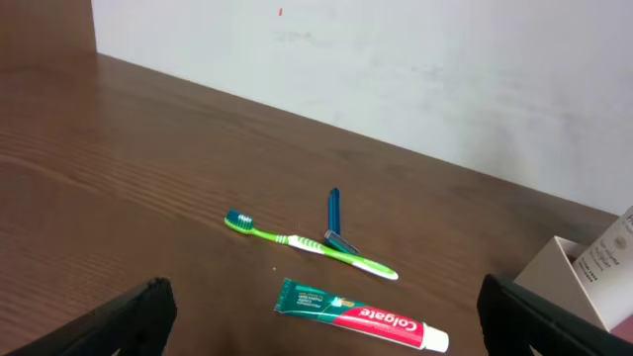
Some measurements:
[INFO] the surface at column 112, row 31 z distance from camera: 61 cm
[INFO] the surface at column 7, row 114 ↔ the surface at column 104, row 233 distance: 26 cm
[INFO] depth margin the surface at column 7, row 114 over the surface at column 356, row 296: 10 cm
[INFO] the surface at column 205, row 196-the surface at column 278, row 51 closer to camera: the surface at column 205, row 196
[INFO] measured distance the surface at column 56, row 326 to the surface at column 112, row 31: 59 cm
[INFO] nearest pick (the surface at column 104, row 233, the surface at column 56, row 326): the surface at column 56, row 326
